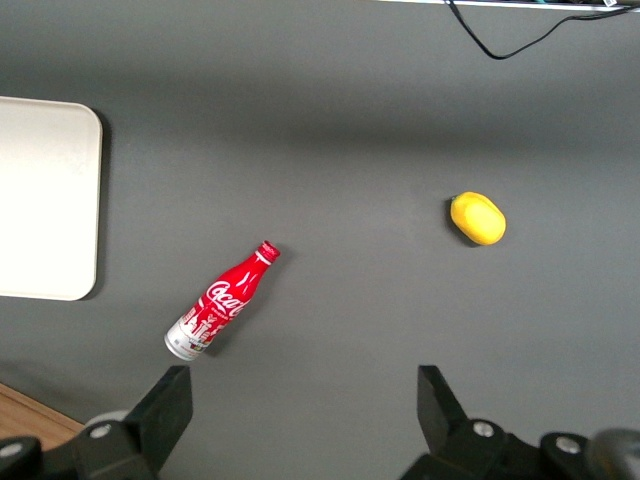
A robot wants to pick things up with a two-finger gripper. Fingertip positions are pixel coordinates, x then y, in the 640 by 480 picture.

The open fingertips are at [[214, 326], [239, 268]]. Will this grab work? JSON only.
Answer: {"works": false, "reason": "too_narrow"}

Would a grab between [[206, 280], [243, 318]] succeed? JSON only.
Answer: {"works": true}

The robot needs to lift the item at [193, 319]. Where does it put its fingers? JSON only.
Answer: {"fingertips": [[207, 279], [246, 315]]}

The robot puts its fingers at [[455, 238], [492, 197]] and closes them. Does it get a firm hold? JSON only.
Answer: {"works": true}

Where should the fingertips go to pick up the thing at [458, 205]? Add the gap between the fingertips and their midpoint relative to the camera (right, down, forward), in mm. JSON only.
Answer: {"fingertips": [[455, 236], [492, 199]], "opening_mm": 73, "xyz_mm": [208, -31, 535]}

